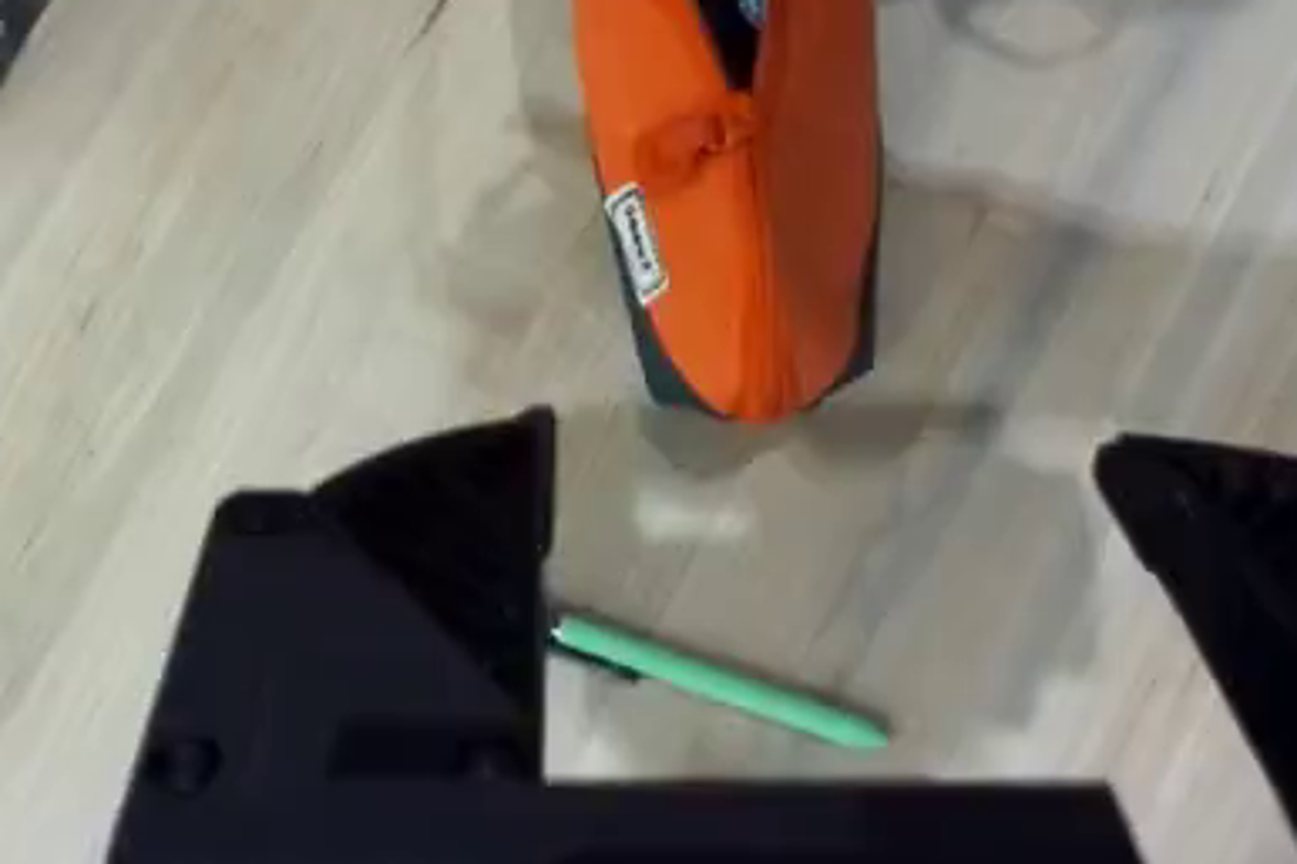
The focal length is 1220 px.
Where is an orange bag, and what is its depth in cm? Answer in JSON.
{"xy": [734, 169], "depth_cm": 34.7}
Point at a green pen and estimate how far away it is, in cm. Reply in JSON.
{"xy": [589, 640], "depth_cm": 41.5}
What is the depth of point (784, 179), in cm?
35.5
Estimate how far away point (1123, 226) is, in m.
0.424
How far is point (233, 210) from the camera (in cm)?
45.9
